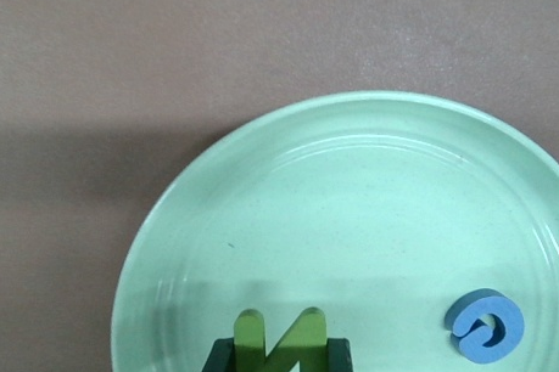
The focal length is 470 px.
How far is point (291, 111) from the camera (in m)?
0.17
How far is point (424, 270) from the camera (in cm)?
19.9
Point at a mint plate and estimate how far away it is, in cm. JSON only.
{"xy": [364, 192], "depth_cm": 19.1}
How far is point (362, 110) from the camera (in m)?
0.17
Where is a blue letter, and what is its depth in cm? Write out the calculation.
Location: (486, 327)
Endpoints: (467, 294), (505, 355)
Size in the image = sqrt((505 - 467)**2 + (355 - 294)**2) = 72 px
Actual size ~ 3.1 cm
Distance = focal length * actual size / size in the image = 470 * 3.1 / 72 = 20.2 cm
